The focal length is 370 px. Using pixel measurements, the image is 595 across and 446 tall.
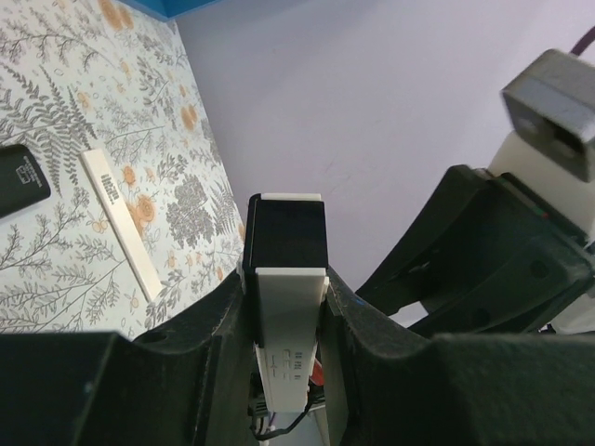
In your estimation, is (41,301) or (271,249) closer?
(271,249)

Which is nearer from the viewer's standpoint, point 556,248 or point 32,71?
point 556,248

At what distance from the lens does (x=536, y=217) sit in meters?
0.16

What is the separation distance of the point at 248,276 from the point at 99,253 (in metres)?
0.26

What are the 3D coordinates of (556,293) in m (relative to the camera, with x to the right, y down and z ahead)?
(0.106, 0.027, 0.143)

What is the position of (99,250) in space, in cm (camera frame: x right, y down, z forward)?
(-16.1, 2.0, 30.4)

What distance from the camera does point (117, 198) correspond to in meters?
0.34

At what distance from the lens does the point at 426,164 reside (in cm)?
72.0

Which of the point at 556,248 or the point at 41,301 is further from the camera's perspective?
the point at 41,301

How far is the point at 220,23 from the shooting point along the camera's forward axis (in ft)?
2.23

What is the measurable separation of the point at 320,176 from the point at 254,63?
0.25m

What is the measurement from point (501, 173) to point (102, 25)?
0.43 m

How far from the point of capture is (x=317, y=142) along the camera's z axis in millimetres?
727

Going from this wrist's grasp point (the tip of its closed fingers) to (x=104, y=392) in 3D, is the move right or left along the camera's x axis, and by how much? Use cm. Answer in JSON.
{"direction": "left", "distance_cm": 1.6}

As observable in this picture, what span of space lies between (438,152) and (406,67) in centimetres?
17.3

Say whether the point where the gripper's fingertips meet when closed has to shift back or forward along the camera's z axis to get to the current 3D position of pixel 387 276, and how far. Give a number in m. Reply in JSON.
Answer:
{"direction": "forward", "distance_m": 0.046}

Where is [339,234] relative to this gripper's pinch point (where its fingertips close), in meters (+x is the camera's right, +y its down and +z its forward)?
(0.107, -0.001, 0.629)

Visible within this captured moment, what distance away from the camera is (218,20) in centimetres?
67.8

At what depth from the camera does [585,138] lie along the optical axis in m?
0.12

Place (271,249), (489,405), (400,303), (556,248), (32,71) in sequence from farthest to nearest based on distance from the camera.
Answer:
(32,71)
(400,303)
(556,248)
(271,249)
(489,405)

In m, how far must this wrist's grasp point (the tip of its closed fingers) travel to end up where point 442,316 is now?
0.08

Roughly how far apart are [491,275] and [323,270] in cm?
10.8

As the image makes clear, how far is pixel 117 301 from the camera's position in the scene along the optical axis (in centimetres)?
31.0

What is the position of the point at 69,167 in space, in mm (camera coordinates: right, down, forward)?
(-180, -48, 294)

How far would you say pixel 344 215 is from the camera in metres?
0.77

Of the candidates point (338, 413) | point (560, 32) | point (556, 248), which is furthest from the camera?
point (560, 32)
